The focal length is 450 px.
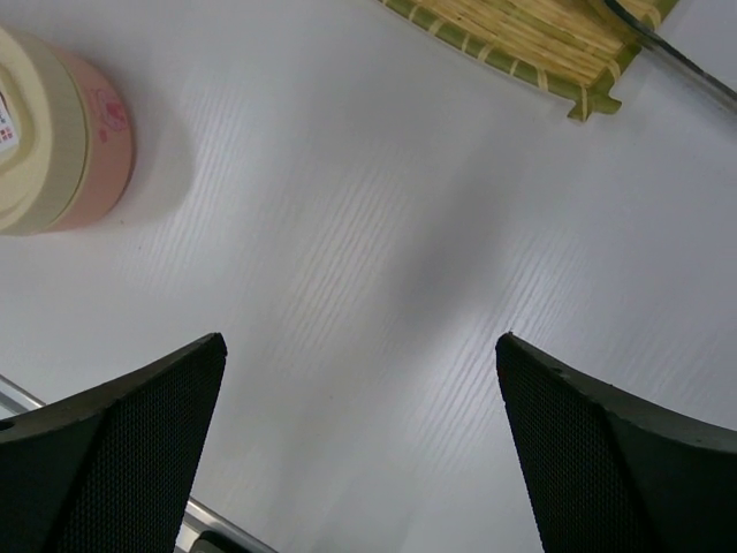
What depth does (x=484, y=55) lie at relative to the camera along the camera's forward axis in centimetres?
23.0

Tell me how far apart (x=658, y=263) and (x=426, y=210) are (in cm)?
12.7

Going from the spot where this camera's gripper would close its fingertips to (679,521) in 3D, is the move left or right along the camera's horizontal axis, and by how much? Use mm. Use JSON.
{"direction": "right", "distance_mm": 49}

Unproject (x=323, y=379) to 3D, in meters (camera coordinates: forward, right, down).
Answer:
(0.288, -0.029, 0.063)

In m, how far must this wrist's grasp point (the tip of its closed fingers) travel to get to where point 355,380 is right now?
0.141

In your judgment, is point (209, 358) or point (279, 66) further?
point (279, 66)

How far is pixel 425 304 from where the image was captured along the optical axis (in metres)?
0.268

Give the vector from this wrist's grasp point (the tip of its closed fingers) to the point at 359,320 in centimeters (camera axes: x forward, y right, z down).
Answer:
(12.8, -0.2, 0.5)

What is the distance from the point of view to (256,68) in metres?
0.267

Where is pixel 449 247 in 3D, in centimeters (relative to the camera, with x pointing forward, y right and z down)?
(26.0, 4.7, -1.9)

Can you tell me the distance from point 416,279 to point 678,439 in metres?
0.202

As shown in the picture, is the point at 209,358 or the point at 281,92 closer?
the point at 209,358

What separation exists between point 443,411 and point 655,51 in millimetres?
225

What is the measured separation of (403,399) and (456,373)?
0.037m

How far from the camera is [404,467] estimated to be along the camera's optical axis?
28.5cm

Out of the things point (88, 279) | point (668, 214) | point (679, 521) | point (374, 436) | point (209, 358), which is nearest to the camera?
point (679, 521)

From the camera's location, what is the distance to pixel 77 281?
314mm

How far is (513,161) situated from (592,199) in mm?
47

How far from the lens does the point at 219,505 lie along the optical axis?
0.317m

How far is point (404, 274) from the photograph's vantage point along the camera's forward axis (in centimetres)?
26.7

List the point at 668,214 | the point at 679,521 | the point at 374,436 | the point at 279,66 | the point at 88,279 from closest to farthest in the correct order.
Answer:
the point at 679,521 < the point at 668,214 < the point at 279,66 < the point at 374,436 < the point at 88,279

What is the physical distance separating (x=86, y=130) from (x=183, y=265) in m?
0.094

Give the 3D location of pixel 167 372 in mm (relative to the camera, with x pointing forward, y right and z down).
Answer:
(106, -47, 22)

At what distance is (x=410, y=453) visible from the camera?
0.283 metres

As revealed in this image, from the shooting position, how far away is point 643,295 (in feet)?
0.799

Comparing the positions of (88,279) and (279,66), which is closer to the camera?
(279,66)

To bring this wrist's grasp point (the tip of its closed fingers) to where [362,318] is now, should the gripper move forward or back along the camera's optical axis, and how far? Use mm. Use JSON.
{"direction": "forward", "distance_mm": 127}
